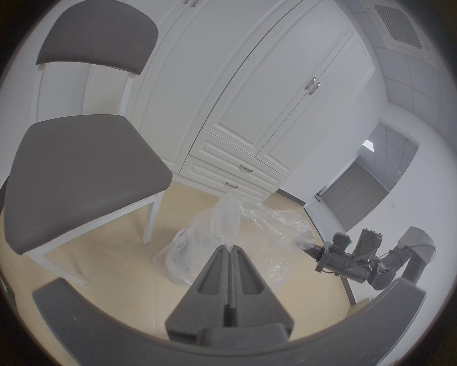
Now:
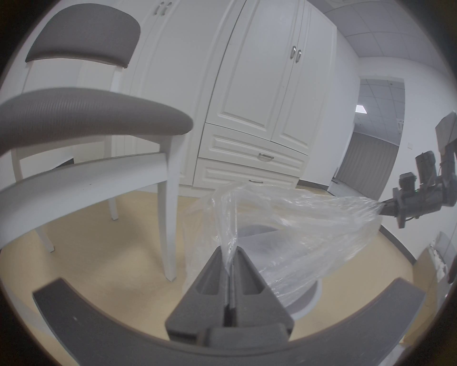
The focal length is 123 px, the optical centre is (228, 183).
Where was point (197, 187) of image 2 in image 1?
[182, 176]
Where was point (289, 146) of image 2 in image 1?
[271, 166]
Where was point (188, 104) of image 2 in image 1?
[191, 108]
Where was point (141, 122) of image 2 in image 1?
[144, 194]
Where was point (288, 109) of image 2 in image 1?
[281, 136]
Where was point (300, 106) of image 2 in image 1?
[294, 135]
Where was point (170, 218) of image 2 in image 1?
[153, 214]
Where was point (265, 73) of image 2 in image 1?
[271, 97]
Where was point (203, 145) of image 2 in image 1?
[195, 146]
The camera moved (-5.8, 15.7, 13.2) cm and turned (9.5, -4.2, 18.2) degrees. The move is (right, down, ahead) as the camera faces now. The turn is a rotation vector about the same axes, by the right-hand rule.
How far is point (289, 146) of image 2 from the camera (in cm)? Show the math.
Match in image 1: (271, 166)
Lens distortion: too large to triangulate
Estimated depth ≈ 74.9 cm
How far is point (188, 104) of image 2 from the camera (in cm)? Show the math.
Match in image 1: (191, 108)
Lens distortion: too large to triangulate
Estimated depth ≈ 50.8 cm
